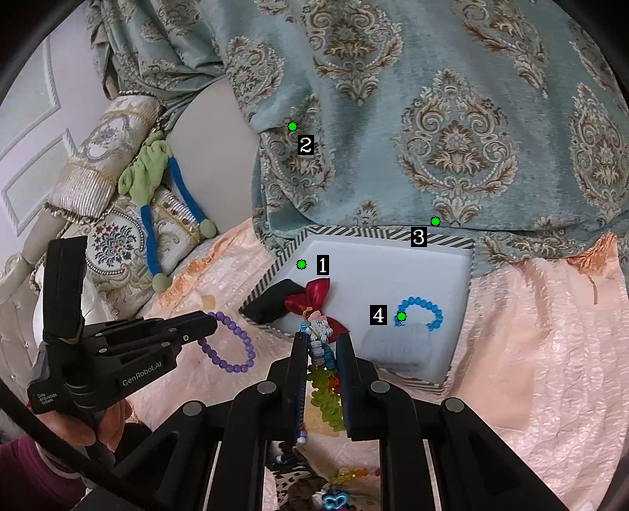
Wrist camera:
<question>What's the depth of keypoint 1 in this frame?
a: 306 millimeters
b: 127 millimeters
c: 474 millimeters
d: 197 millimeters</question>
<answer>c</answer>
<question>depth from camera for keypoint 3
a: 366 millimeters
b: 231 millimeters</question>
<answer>a</answer>
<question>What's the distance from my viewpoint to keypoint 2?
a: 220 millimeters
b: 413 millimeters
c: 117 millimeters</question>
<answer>b</answer>
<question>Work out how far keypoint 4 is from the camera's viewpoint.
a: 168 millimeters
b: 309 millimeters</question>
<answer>b</answer>
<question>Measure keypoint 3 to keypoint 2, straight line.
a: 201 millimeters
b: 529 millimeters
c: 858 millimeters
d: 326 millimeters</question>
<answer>d</answer>
